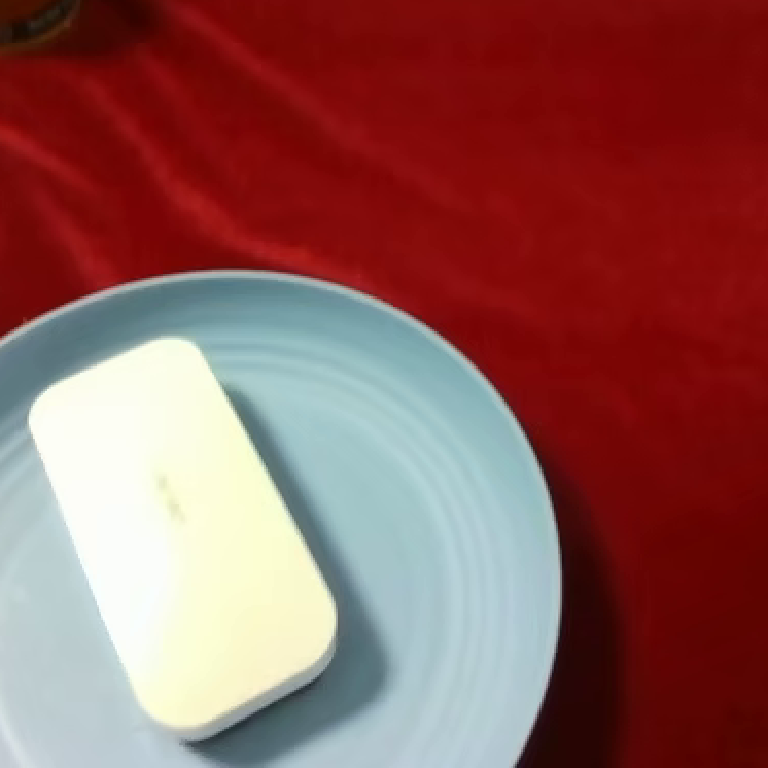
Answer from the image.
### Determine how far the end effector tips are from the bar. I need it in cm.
27.6 centimeters

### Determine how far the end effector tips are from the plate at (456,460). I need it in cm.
29.0 centimeters

